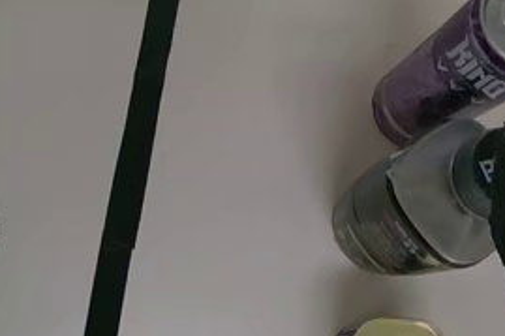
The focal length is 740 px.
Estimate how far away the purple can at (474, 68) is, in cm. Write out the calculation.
True size ~ 5.1 cm
Edge pixels: (448, 20), (494, 104)
Size in pixels = sqrt((494 - 448)**2 + (104 - 20)**2) = 96 px
Depth = focal length * true size / size in pixels = 740 * 5.1 / 96 = 39.3 cm
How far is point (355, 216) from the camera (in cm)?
42.2
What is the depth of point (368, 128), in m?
0.496
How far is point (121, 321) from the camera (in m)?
0.420
